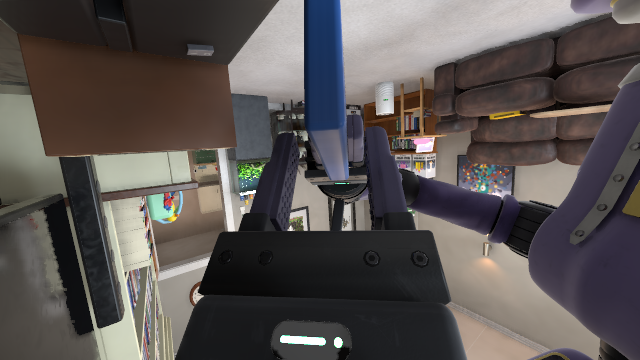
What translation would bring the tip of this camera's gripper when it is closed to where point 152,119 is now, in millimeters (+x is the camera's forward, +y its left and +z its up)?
(162, 221, 56)

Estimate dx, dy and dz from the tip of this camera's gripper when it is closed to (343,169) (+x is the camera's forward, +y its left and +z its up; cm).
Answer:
(1.7, -0.9, -1.5)

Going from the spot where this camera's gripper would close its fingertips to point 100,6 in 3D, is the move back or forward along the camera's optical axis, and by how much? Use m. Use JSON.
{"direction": "forward", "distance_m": 0.062}

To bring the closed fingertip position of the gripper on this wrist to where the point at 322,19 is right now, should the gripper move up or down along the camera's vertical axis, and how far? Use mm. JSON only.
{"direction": "up", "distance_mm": 44}

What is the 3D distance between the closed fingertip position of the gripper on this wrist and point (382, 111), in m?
2.607

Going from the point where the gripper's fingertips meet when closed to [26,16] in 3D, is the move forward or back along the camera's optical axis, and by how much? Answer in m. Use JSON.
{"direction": "forward", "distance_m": 0.053}

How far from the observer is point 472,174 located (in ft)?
9.448

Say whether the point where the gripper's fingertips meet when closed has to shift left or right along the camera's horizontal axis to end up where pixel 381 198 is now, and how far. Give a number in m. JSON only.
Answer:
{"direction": "right", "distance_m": 0.018}

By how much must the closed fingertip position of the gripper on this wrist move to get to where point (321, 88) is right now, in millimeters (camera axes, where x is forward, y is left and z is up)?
(-41, 5, 13)

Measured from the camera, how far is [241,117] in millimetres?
2627

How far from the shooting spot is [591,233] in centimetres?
25.8

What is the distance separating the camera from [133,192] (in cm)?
65.8

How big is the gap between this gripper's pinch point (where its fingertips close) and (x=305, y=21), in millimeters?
57

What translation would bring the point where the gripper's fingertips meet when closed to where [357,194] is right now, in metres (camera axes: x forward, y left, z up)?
(0.145, -0.039, -0.040)

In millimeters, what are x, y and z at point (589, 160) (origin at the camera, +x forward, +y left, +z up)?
(293, -350, 25)

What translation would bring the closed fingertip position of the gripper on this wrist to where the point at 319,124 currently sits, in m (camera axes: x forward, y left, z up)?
(-0.044, 0.006, -0.001)

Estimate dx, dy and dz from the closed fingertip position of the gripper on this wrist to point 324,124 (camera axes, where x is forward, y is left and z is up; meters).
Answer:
(-0.044, 0.004, -0.001)

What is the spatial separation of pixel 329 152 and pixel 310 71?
0.124 ft
